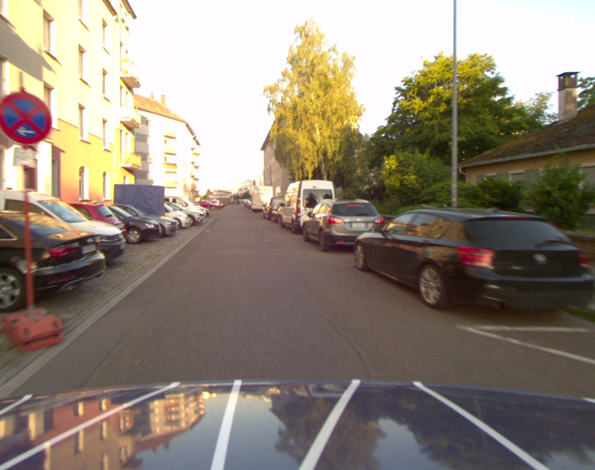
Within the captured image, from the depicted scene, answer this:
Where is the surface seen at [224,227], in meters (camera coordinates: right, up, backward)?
(-4.73, 0.50, -21.40)

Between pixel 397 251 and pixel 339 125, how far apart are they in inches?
1188

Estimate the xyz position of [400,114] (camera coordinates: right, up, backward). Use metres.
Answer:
(9.39, 11.48, -34.49)

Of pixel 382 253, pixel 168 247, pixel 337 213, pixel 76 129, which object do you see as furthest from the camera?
pixel 76 129

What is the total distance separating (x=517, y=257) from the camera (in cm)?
465

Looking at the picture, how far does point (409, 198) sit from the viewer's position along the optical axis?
2173cm

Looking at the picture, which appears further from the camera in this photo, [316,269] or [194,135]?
[194,135]

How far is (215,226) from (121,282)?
1545 centimetres

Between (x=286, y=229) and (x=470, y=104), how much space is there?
18865 mm

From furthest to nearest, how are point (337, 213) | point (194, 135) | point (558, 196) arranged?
point (194, 135), point (558, 196), point (337, 213)

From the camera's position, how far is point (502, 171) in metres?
21.6

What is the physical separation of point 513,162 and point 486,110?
10409mm

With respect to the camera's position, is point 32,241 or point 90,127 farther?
point 90,127

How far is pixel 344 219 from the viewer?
10.2 m

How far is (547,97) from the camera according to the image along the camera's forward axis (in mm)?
46423

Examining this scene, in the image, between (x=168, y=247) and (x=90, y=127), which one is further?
(x=90, y=127)

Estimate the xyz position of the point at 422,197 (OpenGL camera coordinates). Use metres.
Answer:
(6.54, 2.16, -20.53)

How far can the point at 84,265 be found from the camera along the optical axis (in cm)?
507

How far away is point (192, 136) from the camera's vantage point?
68.8 m

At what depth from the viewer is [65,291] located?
4.49m

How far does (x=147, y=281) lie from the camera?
7.29 meters

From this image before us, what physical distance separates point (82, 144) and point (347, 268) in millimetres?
17518

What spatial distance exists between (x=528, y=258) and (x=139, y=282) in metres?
6.52
